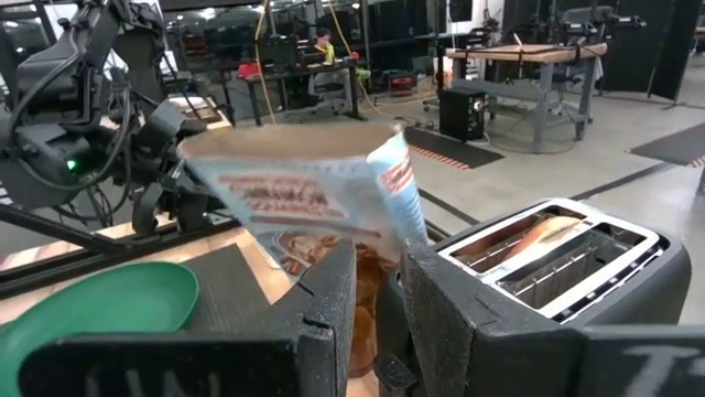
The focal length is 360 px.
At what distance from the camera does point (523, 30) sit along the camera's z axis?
3164 mm

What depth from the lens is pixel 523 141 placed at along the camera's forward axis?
327.9 centimetres

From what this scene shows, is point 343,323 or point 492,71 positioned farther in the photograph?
point 492,71

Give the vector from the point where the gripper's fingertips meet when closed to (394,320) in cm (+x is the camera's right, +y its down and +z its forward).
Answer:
(1.8, 6.3, 12.8)

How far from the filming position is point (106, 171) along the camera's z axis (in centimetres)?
38.4

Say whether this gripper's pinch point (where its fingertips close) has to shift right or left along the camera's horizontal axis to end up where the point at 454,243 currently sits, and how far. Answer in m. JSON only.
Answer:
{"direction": "right", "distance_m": 0.073}

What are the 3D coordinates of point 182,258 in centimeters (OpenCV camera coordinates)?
(-27.6, 10.1, 58.2)

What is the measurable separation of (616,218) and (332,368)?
0.344 meters

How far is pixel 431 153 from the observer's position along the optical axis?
321.2cm

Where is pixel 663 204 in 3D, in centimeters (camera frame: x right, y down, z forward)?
(190.7, 5.1, 216.9)

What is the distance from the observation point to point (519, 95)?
2.994m

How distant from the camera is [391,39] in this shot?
430.7cm

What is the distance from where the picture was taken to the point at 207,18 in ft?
7.581

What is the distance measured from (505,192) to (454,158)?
688mm

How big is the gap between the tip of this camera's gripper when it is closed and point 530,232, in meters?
0.241

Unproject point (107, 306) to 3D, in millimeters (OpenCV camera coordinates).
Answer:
(-327, 147, 477)

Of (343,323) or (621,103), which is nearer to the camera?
(343,323)

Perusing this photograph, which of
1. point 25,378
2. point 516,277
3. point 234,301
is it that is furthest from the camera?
point 234,301

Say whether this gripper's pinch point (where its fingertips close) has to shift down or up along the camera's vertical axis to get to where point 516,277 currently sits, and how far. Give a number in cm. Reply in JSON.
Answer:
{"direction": "down", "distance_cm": 3.8}

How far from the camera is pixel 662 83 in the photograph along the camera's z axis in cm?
382.8

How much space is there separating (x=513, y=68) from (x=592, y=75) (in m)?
0.620

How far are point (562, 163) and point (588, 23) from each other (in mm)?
1105

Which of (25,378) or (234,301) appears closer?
(25,378)

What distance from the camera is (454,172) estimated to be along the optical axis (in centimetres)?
281.9

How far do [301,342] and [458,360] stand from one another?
0.035m

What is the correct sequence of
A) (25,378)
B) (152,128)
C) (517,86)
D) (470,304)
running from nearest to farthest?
(25,378) → (470,304) → (152,128) → (517,86)

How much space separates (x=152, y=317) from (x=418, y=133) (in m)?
3.489
